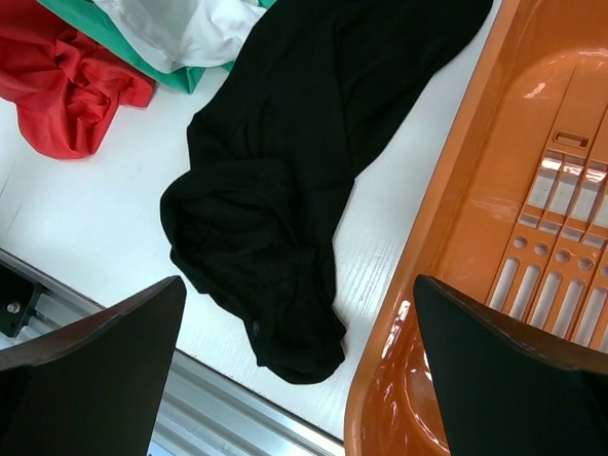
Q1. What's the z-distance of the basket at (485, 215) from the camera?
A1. approximately 335 mm

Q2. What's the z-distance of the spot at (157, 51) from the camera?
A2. approximately 388 mm

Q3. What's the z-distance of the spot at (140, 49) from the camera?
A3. approximately 379 mm

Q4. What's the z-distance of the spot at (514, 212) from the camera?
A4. approximately 330 mm

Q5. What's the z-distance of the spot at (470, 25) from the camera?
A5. approximately 380 mm

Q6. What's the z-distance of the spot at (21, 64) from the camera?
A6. approximately 433 mm

